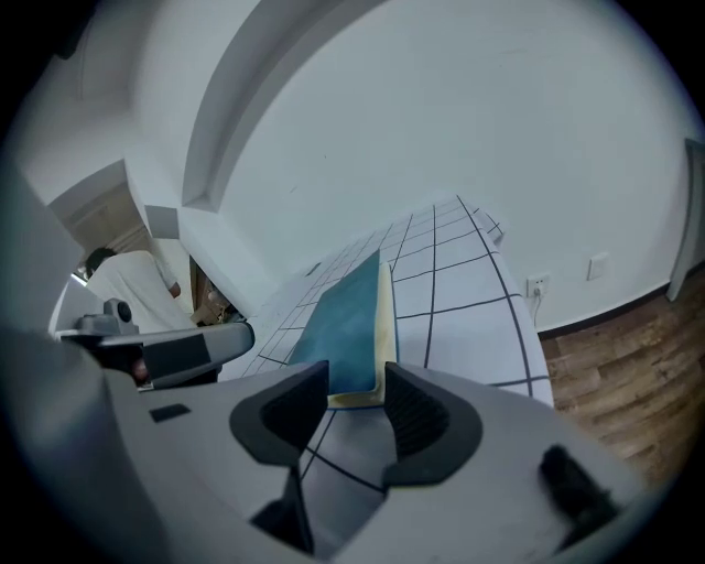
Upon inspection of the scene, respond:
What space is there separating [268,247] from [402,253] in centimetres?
74.7

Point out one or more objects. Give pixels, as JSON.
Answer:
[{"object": "notebook", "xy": [346, 320]}]

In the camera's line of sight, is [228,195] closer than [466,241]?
No

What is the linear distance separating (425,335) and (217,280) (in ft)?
4.013

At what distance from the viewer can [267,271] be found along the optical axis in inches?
37.09

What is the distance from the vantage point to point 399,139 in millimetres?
340

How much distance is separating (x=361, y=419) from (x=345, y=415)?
0.052ft

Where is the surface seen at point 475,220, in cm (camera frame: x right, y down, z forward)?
(19.3, -9.6, 22.4)

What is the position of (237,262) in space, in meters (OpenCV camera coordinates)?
(-0.668, -0.102, 0.834)

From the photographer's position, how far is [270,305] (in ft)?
1.880

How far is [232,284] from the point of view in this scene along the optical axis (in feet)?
2.657

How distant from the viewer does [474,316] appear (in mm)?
115

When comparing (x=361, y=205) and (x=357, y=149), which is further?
(x=361, y=205)

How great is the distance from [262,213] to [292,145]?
33.7cm

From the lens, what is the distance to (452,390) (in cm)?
6.2

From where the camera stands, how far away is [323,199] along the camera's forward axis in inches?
20.83

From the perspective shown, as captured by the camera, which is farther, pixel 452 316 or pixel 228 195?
pixel 228 195

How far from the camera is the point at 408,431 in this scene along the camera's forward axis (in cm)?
7.0
